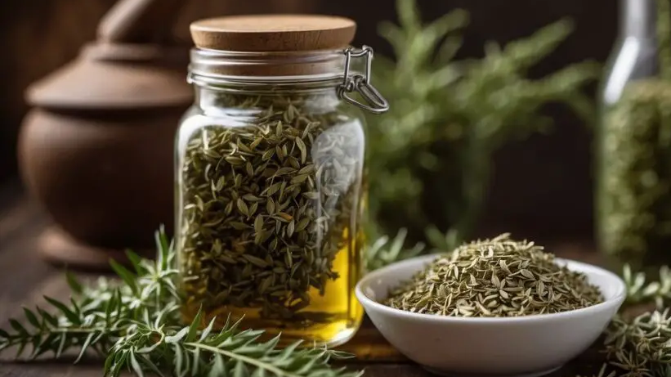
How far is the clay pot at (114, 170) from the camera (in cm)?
105.4
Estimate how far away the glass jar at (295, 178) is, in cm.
87.0
